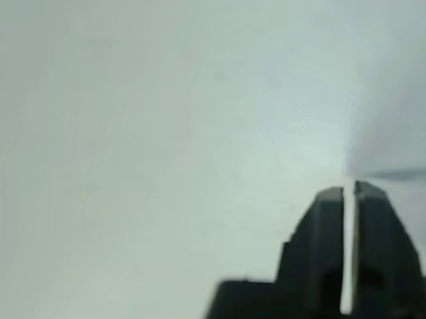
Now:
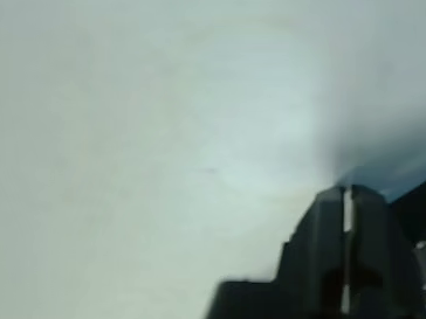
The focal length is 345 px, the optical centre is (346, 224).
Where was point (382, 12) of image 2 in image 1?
out of view
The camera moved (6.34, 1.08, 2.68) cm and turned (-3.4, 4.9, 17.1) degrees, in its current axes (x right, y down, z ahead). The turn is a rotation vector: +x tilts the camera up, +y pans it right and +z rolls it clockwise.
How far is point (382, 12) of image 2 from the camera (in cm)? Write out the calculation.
Same point in image 1: out of view, so can't triangulate
Depth ≈ 8.4 cm
